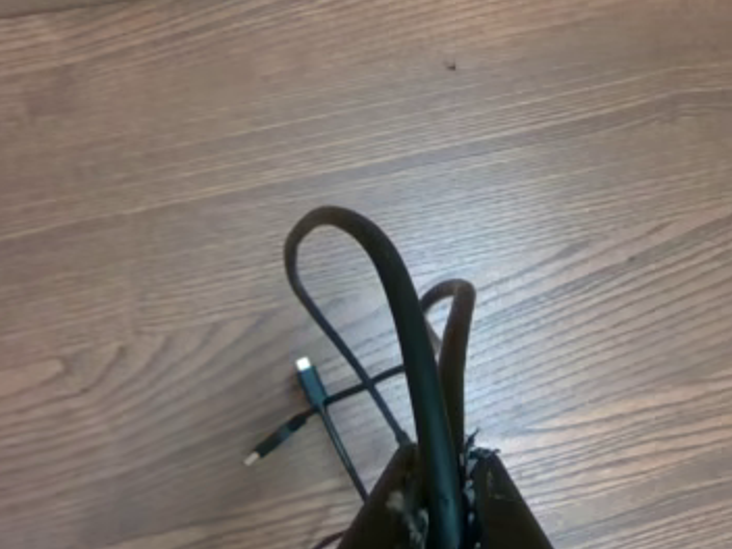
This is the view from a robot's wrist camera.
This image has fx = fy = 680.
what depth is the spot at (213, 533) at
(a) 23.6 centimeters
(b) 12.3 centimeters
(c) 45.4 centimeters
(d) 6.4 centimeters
c
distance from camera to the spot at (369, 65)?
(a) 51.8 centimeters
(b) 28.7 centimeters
a
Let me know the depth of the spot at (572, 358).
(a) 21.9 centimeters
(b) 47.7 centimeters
b
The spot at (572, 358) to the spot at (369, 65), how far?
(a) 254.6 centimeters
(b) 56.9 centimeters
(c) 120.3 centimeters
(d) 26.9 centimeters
d
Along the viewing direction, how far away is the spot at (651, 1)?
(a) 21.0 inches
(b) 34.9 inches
a
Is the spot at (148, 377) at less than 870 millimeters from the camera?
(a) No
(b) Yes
b
